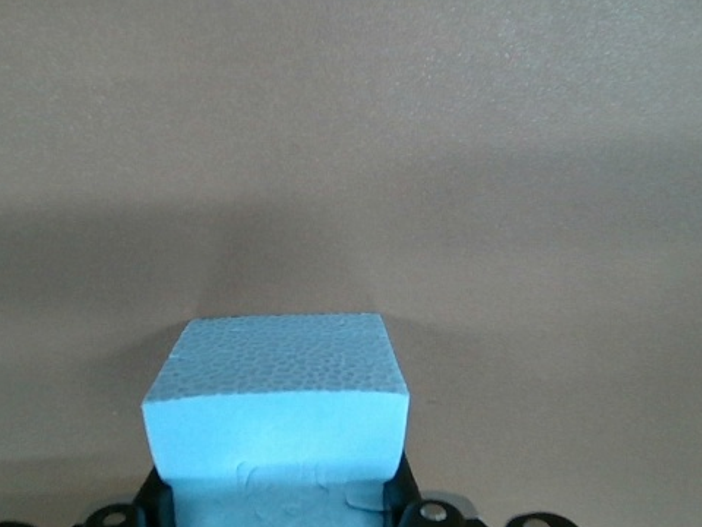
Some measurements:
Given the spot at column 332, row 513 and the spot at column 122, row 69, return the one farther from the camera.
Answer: The spot at column 122, row 69
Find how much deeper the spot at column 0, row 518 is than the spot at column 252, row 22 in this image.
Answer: 0.03 m
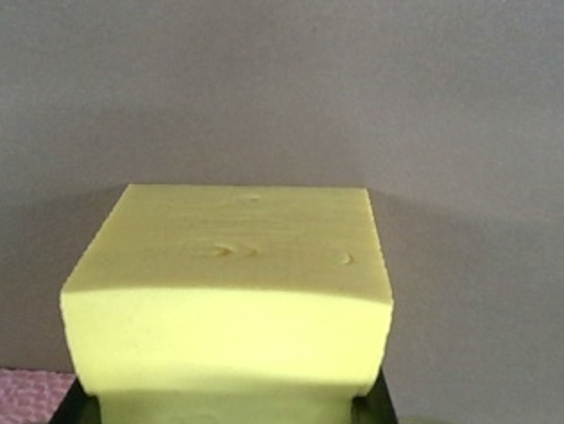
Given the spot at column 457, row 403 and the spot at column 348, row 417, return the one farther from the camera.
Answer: The spot at column 457, row 403
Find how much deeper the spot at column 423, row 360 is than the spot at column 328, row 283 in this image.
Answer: 0.06 m
